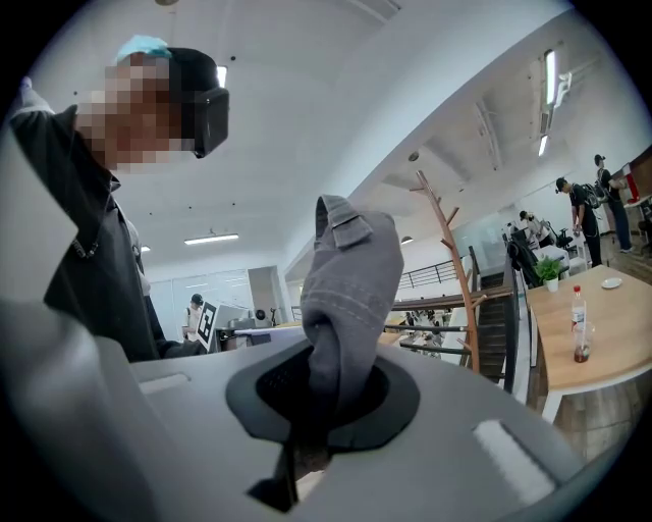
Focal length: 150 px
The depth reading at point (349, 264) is 8 cm.
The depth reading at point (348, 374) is 7 cm.
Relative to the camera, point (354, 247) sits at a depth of 8 cm.
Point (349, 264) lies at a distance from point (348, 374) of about 6 cm.
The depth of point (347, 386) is 7 cm.
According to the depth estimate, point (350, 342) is 7 cm from the camera.
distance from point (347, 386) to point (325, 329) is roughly 4 cm
